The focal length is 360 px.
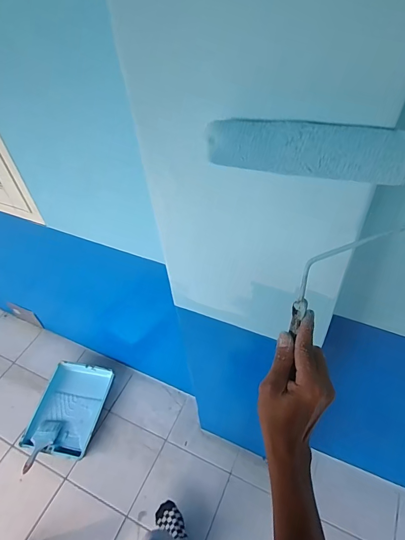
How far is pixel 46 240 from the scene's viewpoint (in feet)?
6.415

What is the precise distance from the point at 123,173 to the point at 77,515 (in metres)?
1.296

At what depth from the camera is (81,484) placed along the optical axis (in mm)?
1428

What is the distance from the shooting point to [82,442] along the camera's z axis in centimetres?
150.5

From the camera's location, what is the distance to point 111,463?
148.3 centimetres

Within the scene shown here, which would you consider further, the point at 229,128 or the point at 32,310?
the point at 32,310

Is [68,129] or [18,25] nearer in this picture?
[18,25]

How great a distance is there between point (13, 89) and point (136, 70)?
0.603m

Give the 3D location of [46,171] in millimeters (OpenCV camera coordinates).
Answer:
(-471, -299, 1074)

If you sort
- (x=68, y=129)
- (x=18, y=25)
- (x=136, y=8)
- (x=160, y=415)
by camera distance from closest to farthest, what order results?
(x=136, y=8) → (x=18, y=25) → (x=68, y=129) → (x=160, y=415)

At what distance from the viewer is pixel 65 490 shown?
141.3cm

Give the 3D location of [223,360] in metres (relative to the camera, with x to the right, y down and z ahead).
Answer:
(0.092, 0.400, 1.563)

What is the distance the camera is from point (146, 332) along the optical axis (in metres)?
1.778

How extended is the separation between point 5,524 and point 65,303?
998mm

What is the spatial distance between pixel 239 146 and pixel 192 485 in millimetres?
1420

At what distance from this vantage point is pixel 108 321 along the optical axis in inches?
74.24

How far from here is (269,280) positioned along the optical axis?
675 mm

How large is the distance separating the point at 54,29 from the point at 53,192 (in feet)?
1.427

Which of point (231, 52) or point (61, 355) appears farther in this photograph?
point (61, 355)

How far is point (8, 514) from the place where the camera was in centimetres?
135.0

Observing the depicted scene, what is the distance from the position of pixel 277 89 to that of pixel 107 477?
60.19 inches

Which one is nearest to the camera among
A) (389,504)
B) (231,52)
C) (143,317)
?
(231,52)

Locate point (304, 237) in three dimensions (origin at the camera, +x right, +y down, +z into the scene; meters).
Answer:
(0.164, -0.053, 0.571)
